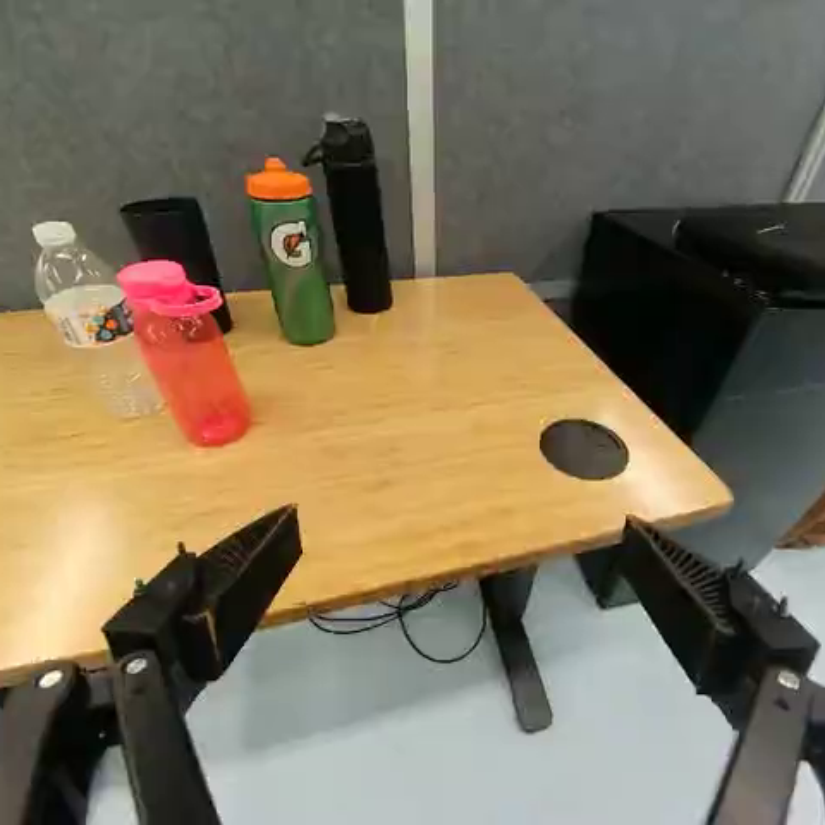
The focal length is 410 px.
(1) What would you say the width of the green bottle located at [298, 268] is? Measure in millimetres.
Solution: ~65 mm
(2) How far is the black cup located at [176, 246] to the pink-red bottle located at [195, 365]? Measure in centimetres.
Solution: ~24.8 cm
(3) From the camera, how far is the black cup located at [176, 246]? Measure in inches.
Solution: ~19.8 in
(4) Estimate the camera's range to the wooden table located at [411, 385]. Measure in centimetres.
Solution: ~51.9 cm
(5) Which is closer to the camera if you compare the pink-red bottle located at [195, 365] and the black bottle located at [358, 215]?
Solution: the pink-red bottle
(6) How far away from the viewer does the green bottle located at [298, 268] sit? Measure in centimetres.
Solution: ~51.5 cm
